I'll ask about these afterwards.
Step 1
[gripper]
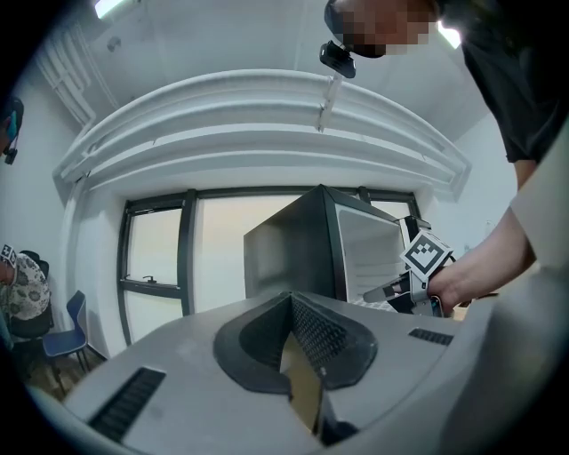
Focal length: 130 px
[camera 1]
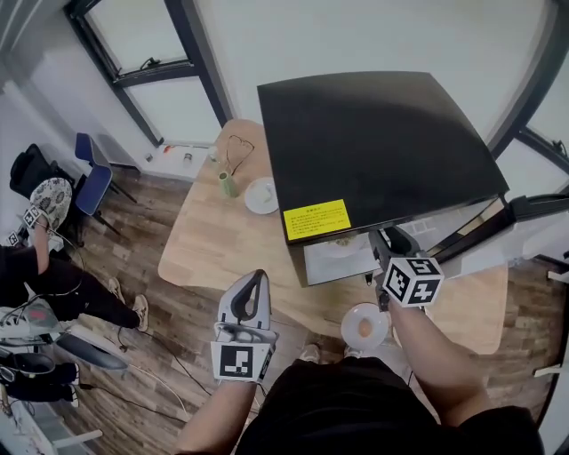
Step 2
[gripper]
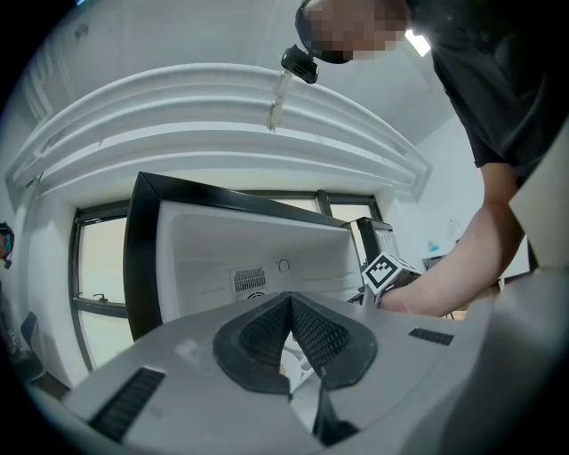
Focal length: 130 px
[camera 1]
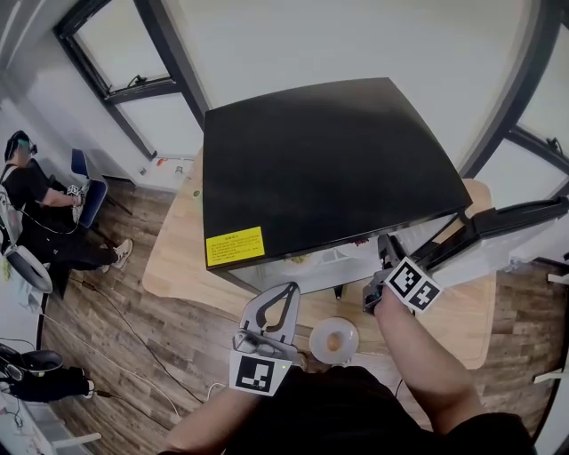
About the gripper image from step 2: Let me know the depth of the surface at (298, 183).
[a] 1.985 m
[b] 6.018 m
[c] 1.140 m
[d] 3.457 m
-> [c]
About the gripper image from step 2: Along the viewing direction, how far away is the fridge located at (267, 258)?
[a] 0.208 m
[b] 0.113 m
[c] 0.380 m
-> [c]
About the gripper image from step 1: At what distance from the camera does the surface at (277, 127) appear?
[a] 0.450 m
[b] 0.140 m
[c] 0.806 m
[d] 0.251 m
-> [c]
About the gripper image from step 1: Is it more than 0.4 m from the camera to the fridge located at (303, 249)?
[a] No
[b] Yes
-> [a]
